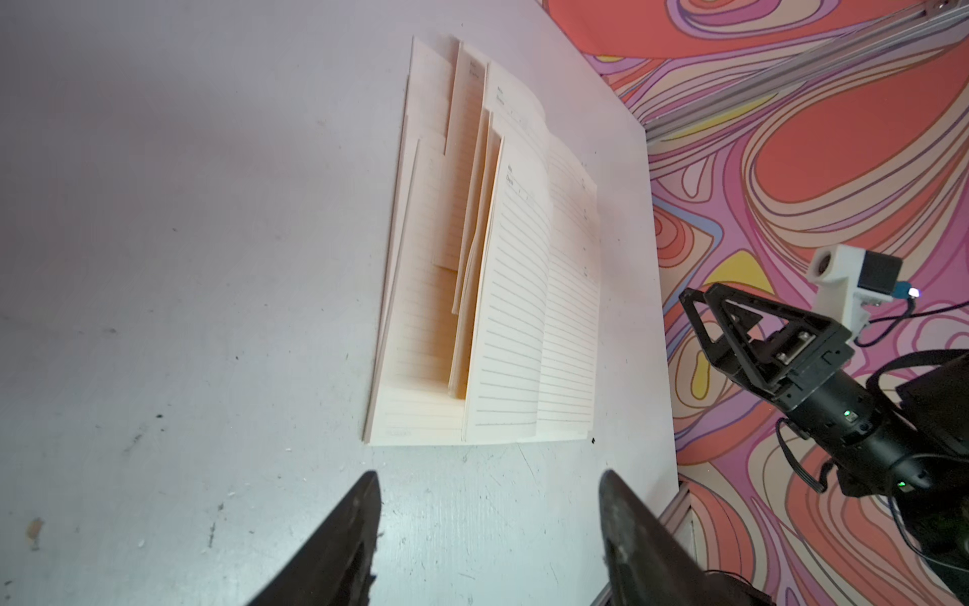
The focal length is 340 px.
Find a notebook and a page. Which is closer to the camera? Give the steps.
Notebook: pixel (489, 312), depth ≈ 24.1 cm
Page: pixel (513, 283), depth ≈ 26.6 cm
Compare the depths: 24.1 < 26.6
Closer: notebook
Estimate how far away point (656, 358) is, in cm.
64.0
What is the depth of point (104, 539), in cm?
13.6
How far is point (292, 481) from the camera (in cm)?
18.5
